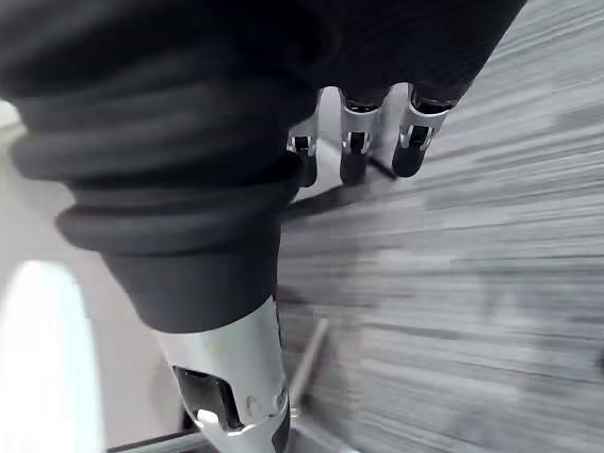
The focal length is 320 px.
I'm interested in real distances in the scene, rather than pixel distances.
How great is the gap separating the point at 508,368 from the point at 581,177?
0.346 m

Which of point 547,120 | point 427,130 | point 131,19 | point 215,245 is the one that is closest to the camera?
point 131,19

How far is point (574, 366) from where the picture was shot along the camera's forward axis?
0.483 metres

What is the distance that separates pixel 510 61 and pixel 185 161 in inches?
32.33

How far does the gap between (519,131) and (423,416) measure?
58.8cm

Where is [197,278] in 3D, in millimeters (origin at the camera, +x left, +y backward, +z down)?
(20, -61, 10)

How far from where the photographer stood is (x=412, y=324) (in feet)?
2.249

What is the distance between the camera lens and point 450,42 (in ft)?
0.203

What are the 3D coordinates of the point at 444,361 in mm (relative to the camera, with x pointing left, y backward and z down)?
(-283, -620, 268)

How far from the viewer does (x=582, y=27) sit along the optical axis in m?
0.585

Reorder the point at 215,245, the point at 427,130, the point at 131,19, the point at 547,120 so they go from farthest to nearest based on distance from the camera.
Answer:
the point at 547,120
the point at 427,130
the point at 215,245
the point at 131,19

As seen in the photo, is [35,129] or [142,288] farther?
[142,288]

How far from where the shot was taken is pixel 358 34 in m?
0.056

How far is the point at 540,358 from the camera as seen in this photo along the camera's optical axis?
51.5cm

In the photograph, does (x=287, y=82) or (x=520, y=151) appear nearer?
(x=287, y=82)

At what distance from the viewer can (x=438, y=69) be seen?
72 millimetres

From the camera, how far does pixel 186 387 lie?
0.271ft

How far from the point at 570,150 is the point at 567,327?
0.985 ft

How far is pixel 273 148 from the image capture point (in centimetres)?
5.6

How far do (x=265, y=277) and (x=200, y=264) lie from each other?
0.053ft

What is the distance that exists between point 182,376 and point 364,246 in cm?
77.3

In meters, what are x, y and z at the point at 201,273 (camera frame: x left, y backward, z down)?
(0.019, -0.060, 0.009)
